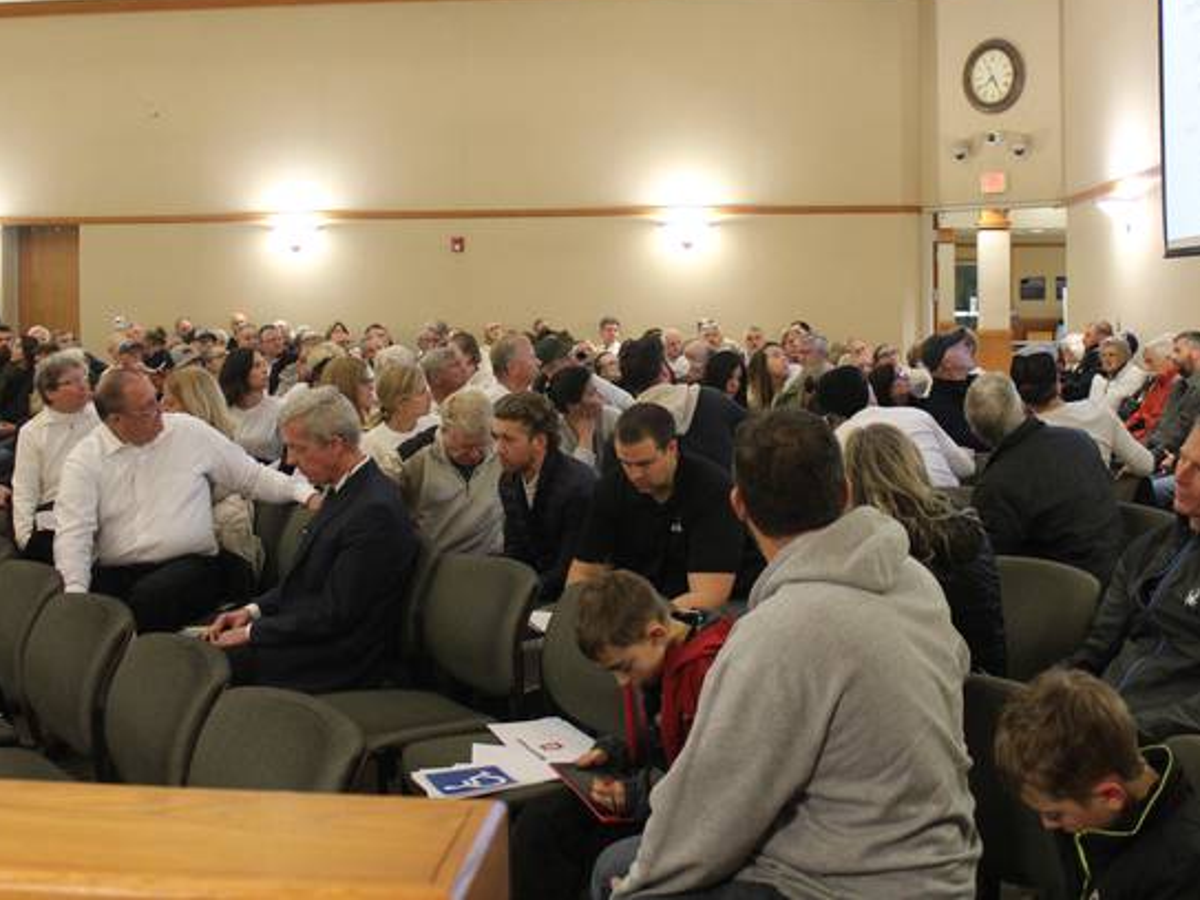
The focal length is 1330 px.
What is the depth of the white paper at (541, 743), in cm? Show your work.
Edges: (489, 724), (578, 761)
True size ≈ 22.3 cm
Apparent size = √((578 - 489)² + (761 - 724)²) = 96 px
Distance from the camera = focal length × true size / apparent size = 1330 × 22.3 / 96 = 308.9 cm
